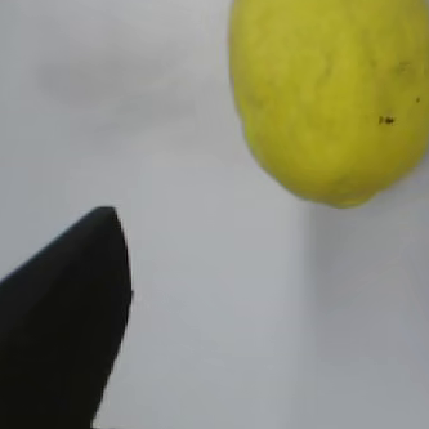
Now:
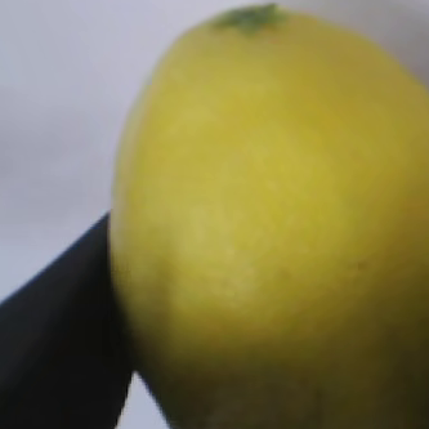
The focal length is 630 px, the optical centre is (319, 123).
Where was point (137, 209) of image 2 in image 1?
out of view
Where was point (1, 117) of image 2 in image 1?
[128, 48]
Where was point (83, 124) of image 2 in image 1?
[182, 51]
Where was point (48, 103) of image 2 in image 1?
[162, 36]
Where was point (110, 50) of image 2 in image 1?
out of view
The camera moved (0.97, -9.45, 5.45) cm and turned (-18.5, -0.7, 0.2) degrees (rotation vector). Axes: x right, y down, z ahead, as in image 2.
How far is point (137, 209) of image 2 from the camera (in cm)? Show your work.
In image 1: out of view, so can't triangulate
Depth by eye ≈ 9.0 cm
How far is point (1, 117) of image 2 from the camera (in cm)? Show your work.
In image 1: (128, 48)
Lens distortion: small
Corrected for the turn = (128, 48) rotated by (18.5, 0.7, -0.2) degrees = (118, -173)
Parallax in y = -173 - 117 = -290 px
Pixels from centre = -173 - 123 = -296 px
Depth = (focal length × move down - pixels from centre × move ahead) / parallax = (630 × (-9.45) - (-296) × 5.45) / (-290) = (-5953.5 - (-1613.2)) / (-290) = -4340.3 / (-290) = 15.0 cm
